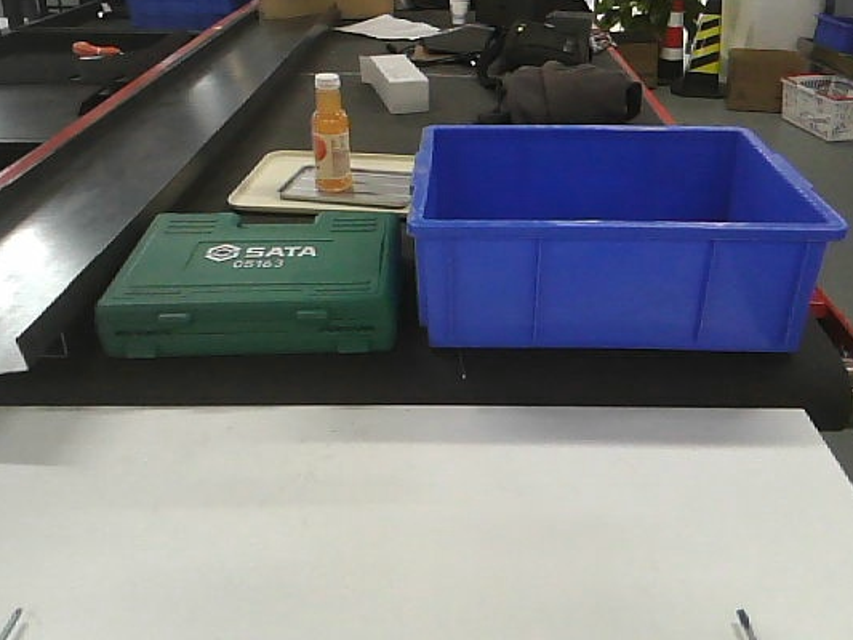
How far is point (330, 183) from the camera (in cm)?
135.6
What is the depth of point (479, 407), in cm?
91.4
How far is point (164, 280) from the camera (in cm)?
96.2
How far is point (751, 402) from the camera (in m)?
0.919
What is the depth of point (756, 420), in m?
0.902
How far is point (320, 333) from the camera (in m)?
0.919
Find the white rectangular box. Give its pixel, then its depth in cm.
(402, 88), 176.6 cm
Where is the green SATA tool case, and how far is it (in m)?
(180, 285), 0.945 m
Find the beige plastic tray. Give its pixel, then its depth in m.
(263, 189), 1.380 m
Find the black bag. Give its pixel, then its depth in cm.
(564, 36), 214.9 cm
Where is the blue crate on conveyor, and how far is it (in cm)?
(170, 5), 306.1 cm
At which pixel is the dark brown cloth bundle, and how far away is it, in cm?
(556, 92), 157.3 cm
